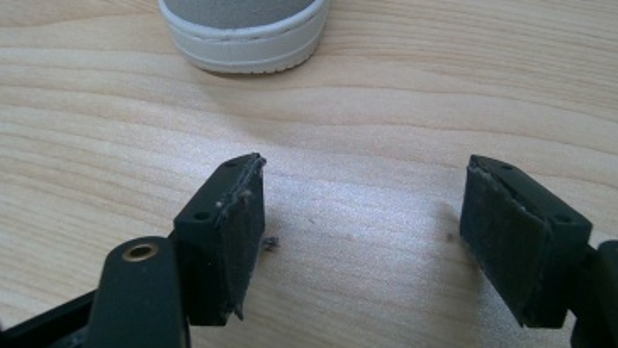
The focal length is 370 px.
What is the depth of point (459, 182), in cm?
11.4
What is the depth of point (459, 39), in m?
0.145
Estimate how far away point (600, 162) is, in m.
0.118
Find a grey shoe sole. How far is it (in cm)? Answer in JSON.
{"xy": [265, 48], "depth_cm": 11.9}
